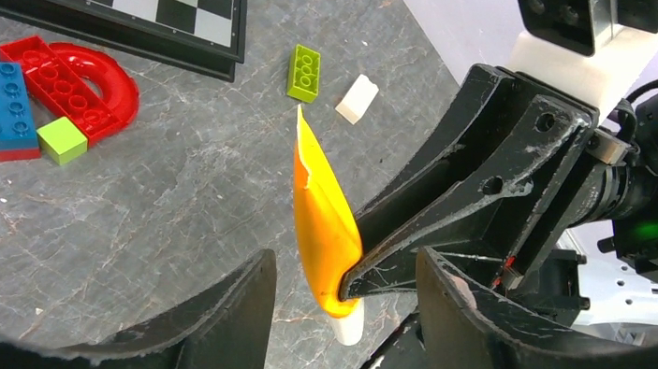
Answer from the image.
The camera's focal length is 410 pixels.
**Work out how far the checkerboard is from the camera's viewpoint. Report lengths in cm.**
40.6

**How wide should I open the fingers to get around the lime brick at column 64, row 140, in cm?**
3.0

